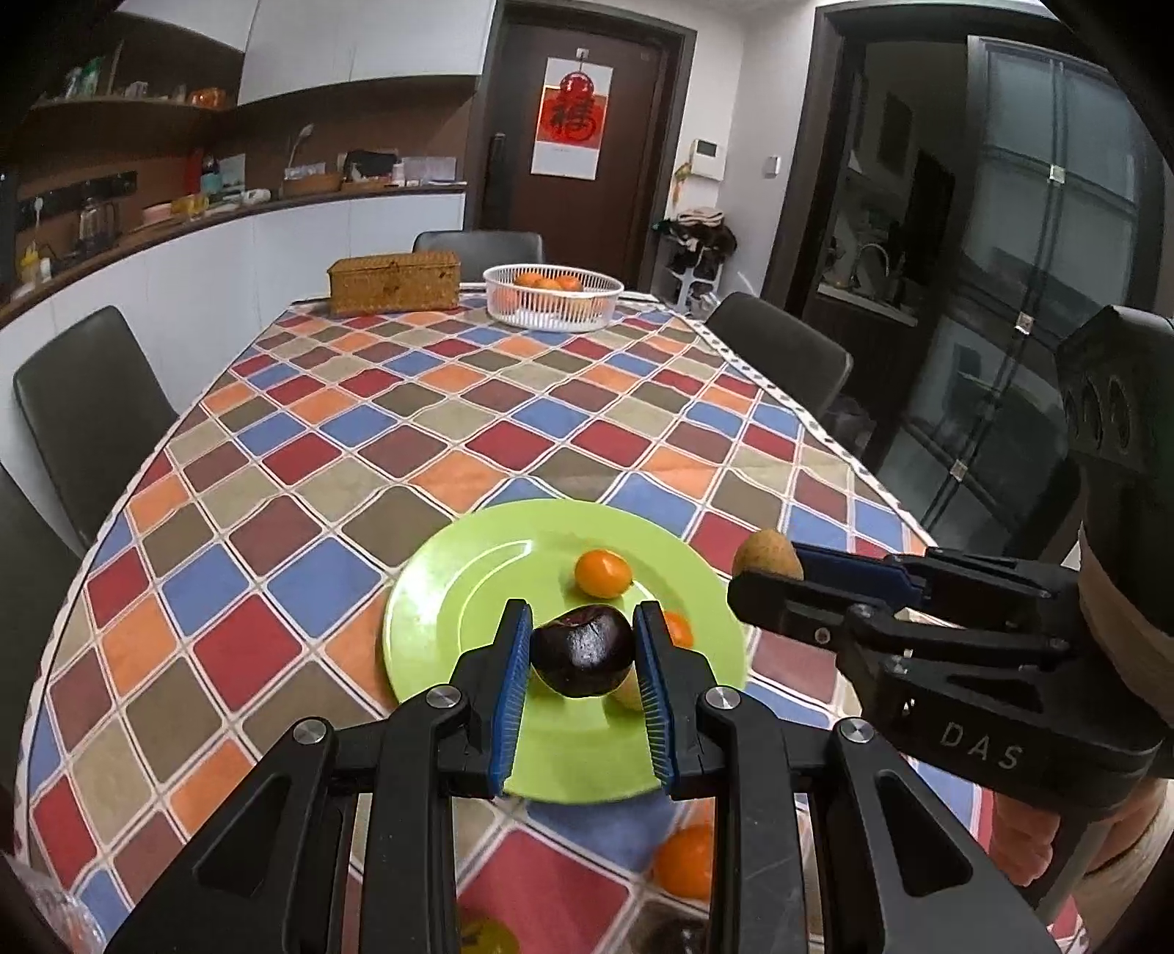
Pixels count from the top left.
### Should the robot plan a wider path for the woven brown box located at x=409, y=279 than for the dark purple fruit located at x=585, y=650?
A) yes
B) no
A

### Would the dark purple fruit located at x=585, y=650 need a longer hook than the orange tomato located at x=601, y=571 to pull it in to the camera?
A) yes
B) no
B

